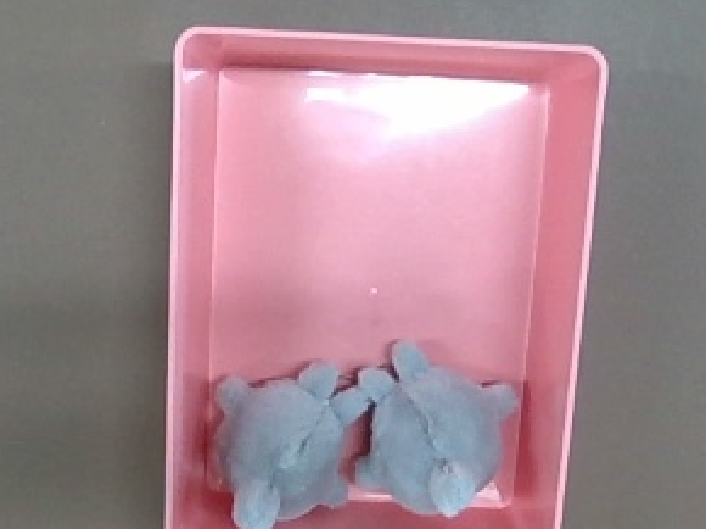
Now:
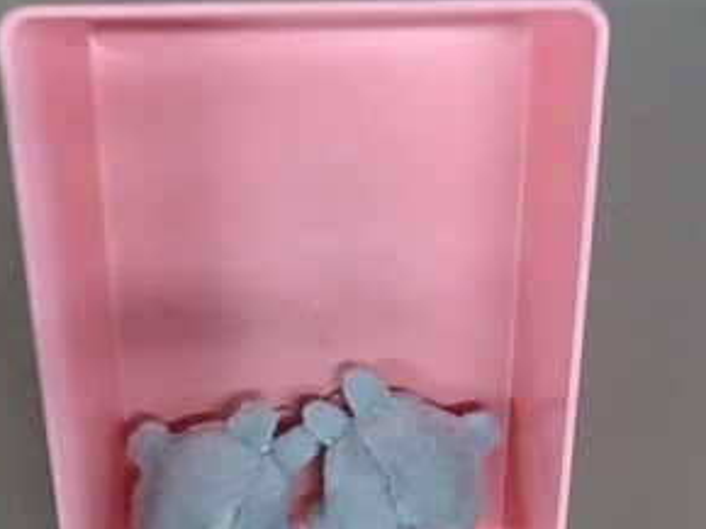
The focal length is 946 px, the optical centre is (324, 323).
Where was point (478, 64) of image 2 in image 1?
[510, 110]
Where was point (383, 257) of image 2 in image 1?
[429, 255]
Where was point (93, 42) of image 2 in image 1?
[222, 67]
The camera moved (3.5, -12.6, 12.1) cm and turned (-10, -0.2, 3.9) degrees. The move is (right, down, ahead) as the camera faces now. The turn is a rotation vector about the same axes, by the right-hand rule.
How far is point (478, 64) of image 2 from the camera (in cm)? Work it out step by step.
Match in image 1: (510, 110)
Lens distortion: small
Without the rotation = (510, 110) rotated by (10, 0.2, -3.9) degrees = (503, -86)
Parallax in y = -86 - 64 = -150 px
Pixels from centre = -86 - 323 = -409 px
Depth = (focal length * move down - pixels from centre * move ahead) / parallax = (946 * (-12.6) - (-409) * 12.1) / (-150) = (-11919.6 - (-4948.9)) / (-150) = -6970.7 / (-150) = 46.5 cm
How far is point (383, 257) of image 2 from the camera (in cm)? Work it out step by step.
Match in image 1: (429, 255)
Lens distortion: small
Without the rotation = (429, 255) rotated by (10, 0.2, -3.9) degrees = (425, 78)
Parallax in y = 78 - 257 = -179 px
Pixels from centre = 78 - 323 = -245 px
Depth = (focal length * move down - pixels from centre * move ahead) / parallax = (946 * (-12.6) - (-245) * 12.1) / (-179) = (-11919.6 - (-2964.5)) / (-179) = -8955.1 / (-179) = 50.0 cm
